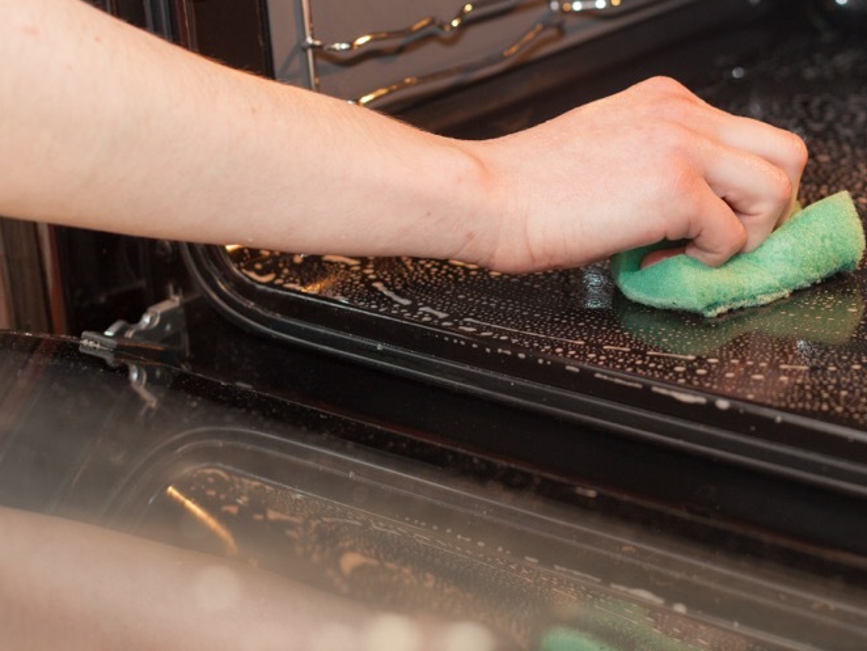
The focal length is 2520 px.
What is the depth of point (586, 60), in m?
1.17
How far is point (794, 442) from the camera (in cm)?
80.2
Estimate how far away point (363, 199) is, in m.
0.83
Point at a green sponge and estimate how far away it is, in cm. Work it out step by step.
Location: (756, 267)
Edge pixels: (624, 294), (859, 233)
Apparent span = √((859 − 624)² + (294 − 233)²) = 243 px
Real span ≈ 8.8 cm
Depth = focal length × real span / apparent span = 2520 × 8.8 / 243 = 91.3 cm
